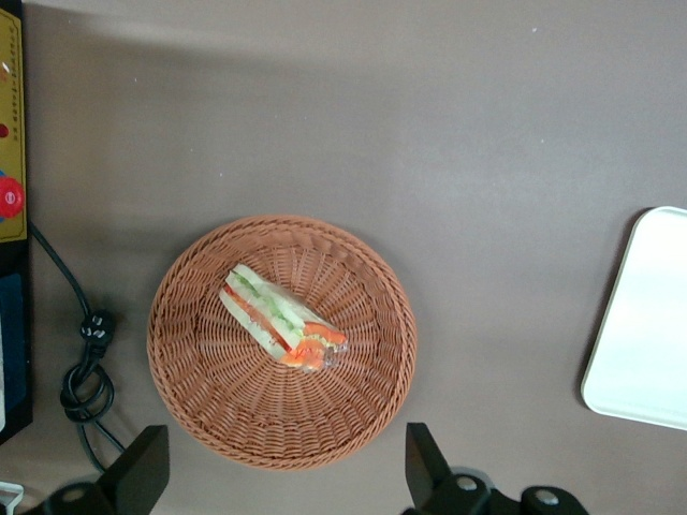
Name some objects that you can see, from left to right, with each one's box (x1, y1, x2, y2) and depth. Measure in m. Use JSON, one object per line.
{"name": "brown wicker basket", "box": [148, 216, 416, 470], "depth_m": 0.509}
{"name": "wrapped sandwich", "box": [219, 264, 348, 371], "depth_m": 0.380}
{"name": "white rectangular tray", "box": [582, 207, 687, 430], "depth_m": 0.522}

